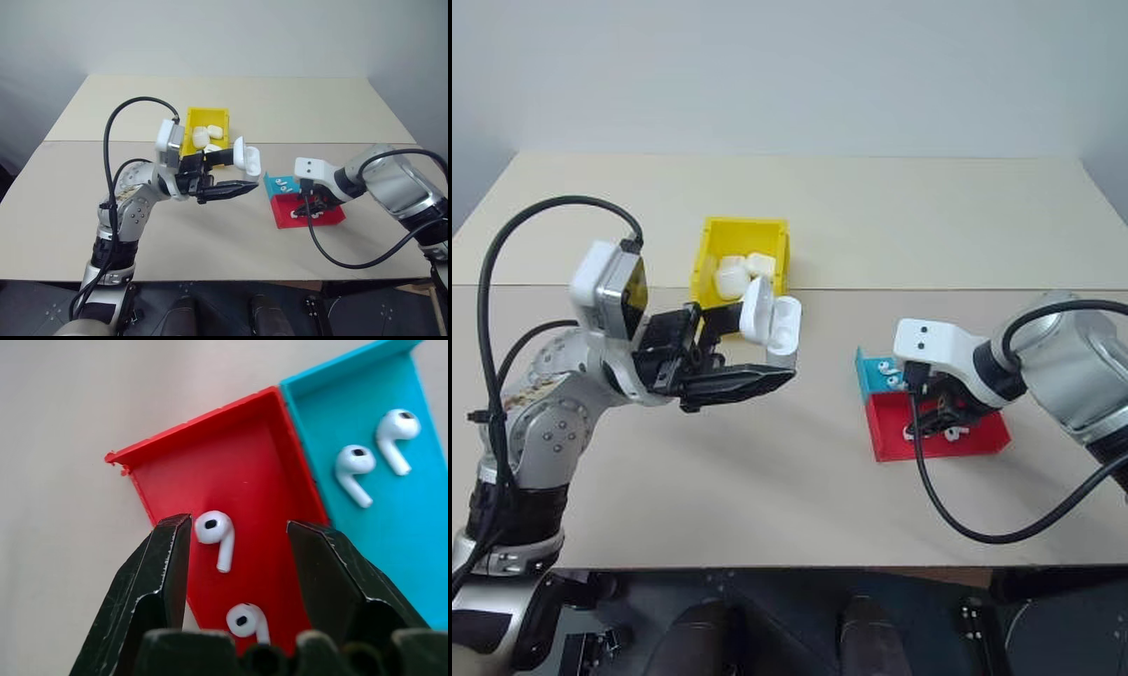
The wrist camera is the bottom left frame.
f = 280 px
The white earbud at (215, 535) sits 11.9 centimetres from the camera.
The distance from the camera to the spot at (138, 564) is 6.7 centimetres.
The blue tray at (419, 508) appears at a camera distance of 12.5 centimetres.
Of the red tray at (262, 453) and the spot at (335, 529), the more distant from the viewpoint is the red tray at (262, 453).
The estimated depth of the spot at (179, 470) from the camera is 12.8 centimetres.
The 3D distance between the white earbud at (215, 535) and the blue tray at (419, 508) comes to 9.4 centimetres.
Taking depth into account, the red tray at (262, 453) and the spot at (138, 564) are 8.1 centimetres apart.
